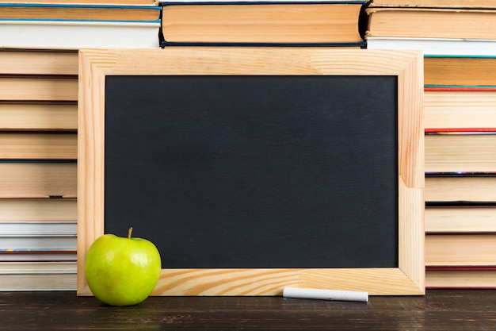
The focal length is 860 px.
What's the camera depth reading for the green apple @ <122, 269>? Answer: 80.4 cm
Roughly how far is the wooden frame @ <261, 66> from the green apple @ <122, 269> in the actual scene? Answer: 25.0 cm
the depth at the chalk stick @ <325, 294>? Answer: 84.7 cm
Estimate the true distance between point <463, 5> and the chalk stick @ <325, 294>. Answer: 33.6 cm
Distance of the wooden frame @ <261, 66> from the lens? Answer: 88.0 cm
Report the depth value at point <141, 274>. Answer: 80.9 cm
What is the direct line distance between point <166, 48> and point <256, 270>? Answer: 25.1 cm
